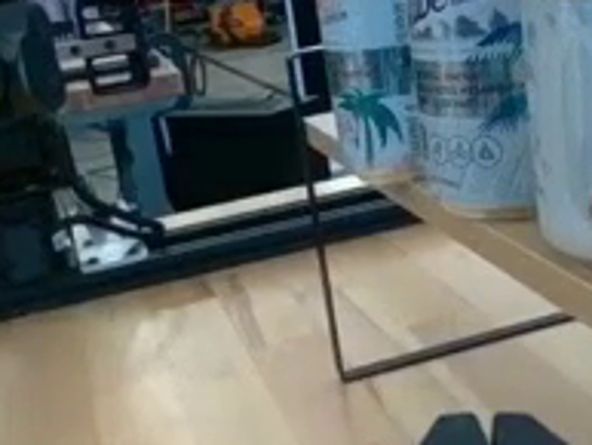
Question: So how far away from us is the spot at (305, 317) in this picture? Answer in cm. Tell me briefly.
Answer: The spot at (305, 317) sits 64.3 centimetres from the camera.

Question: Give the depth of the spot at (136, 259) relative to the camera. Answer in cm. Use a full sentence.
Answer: The spot at (136, 259) appears at a camera distance of 76.2 centimetres.

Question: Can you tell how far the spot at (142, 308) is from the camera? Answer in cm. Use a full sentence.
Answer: Looking through the camera, the spot at (142, 308) is about 71.4 centimetres away.

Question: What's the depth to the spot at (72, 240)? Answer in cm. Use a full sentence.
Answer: By my estimate, the spot at (72, 240) is 77.4 centimetres from the camera.

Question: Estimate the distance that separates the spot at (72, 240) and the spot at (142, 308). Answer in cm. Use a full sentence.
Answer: The spot at (72, 240) and the spot at (142, 308) are 9.7 centimetres apart.

